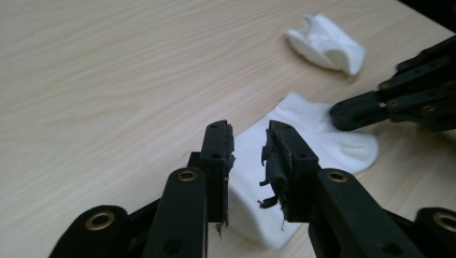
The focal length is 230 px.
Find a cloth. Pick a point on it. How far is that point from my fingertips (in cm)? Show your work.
Where the fingertips would meet: at (248, 144), depth ≈ 11.4 cm
Cloth: at (321, 41), depth ≈ 26.0 cm
Forward = object depth − fingertip depth = 26.0 − 11.4 = 14.6 cm
Right of the fingertips ≈ 9.4 cm
Down from the fingertips ≈ -10.6 cm
Straight-line distance = √(forward² + right² + down²) = √(14.6² + 9.4² + (-10.6)²) = 20.3 cm
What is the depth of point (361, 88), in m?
0.26
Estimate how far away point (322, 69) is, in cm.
26.9
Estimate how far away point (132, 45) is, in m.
0.23
